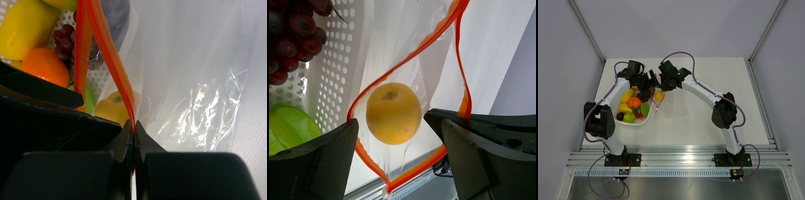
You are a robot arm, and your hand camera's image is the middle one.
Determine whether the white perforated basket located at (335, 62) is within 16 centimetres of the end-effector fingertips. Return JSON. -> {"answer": true}
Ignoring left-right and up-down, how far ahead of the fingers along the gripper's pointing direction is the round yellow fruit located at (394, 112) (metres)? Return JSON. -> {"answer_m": 0.005}
